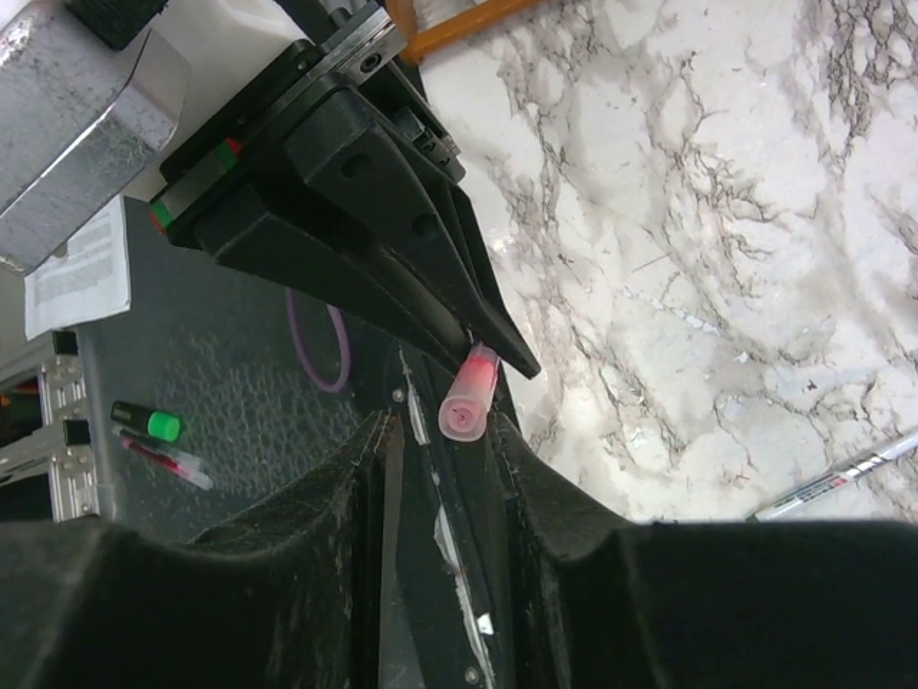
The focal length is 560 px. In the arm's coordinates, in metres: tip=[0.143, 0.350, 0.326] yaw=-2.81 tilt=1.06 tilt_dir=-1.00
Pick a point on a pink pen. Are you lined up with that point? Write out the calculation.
Pink pen: at (464, 409)
Spot straight below the gripper: (445, 422)
Offset right in the picture ≈ 0.003 m
Offset up in the picture ≈ 0.003 m
Picture right, in the arm's axes = (cos(yaw), sin(yaw)) = (cos(-2.81), sin(-2.81)) = (-0.946, -0.326)
Picture up, in the arm's axes = (-sin(yaw), cos(yaw)) = (0.326, -0.946)
Move = offset right · picture right + offset up · picture up = 0.003 · (-0.946, -0.326) + 0.003 · (0.326, -0.946) = (-0.002, -0.004) m
Target = tip + move = (0.143, 0.350) + (-0.002, -0.004) = (0.141, 0.346) m
Distance to move = √((-0.002)² + (-0.004)²) = 0.004 m
Lined up (within 0.02 m)? 0.004 < 0.02, so yes
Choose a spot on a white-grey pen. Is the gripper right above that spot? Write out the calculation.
White-grey pen: at (839, 477)
Spot straight below the gripper: (445, 422)
Offset right in the picture ≈ 0.140 m
Offset up in the picture ≈ -0.038 m
Picture right, in the arm's axes = (cos(yaw), sin(yaw)) = (cos(-2.81), sin(-2.81)) = (-0.946, -0.326)
Picture up, in the arm's axes = (-sin(yaw), cos(yaw)) = (0.326, -0.946)
Move = offset right · picture right + offset up · picture up = 0.140 · (-0.946, -0.326) + (-0.038) · (0.326, -0.946) = (-0.145, -0.010) m
Target = tip + move = (0.143, 0.350) + (-0.145, -0.010) = (-0.002, 0.340) m
Distance to move = √((-0.145)² + (-0.010)²) = 0.145 m
Lined up (within 0.02 m)? 0.145 ≥ 0.02, so no
